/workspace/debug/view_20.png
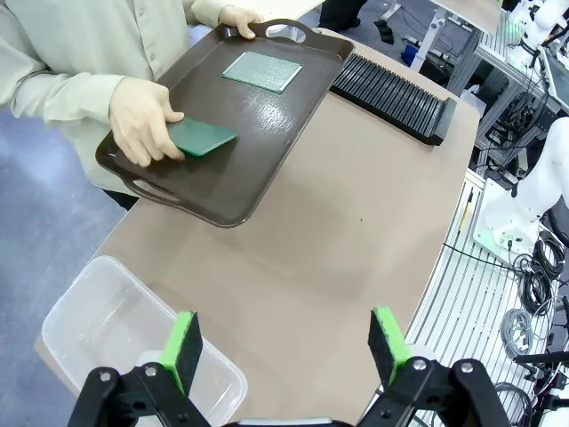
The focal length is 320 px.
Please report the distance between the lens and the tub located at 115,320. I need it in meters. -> Approximately 0.518m
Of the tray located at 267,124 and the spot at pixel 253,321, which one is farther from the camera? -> The spot at pixel 253,321
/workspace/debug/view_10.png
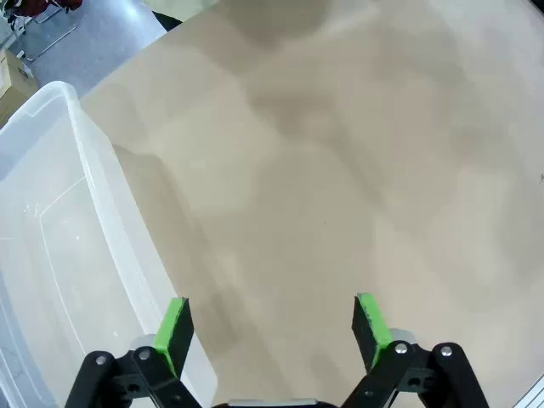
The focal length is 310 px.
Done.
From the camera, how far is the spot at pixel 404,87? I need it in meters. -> Approximately 0.276m
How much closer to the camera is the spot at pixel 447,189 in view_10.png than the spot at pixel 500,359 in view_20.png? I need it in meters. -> 0.416m
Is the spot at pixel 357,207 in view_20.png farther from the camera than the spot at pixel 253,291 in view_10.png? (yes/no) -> Yes
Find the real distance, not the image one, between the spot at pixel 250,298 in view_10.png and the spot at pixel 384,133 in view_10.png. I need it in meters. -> Approximately 0.193m
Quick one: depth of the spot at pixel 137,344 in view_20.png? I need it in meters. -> Approximately 0.506m
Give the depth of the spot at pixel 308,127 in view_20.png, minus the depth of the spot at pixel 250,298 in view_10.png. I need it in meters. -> 0.480m
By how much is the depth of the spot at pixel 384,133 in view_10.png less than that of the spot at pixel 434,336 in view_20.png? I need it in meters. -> 0.421m
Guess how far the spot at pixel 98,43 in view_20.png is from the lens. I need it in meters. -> Approximately 0.399m
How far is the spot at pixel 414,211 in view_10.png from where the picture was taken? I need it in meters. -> Approximately 0.253m
